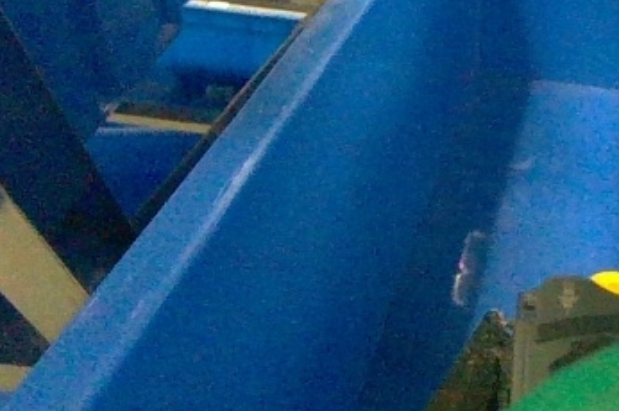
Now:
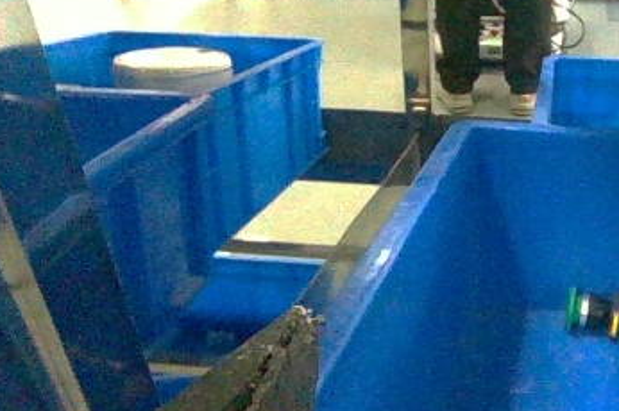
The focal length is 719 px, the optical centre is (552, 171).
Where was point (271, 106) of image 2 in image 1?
out of view
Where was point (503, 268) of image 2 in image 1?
[507, 33]
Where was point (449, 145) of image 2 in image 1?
out of view
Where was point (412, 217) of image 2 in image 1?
out of view
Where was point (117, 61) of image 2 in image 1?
out of view
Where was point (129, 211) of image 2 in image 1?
out of view
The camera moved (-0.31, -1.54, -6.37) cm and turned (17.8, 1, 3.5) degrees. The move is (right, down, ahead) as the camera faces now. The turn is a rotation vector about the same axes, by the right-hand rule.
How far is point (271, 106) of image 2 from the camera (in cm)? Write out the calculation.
Match in image 1: out of view, so can't triangulate
Estimated depth ≈ 82.2 cm
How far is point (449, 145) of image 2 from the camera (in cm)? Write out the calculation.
Match in image 1: out of view, so can't triangulate
Estimated depth ≈ 54.0 cm
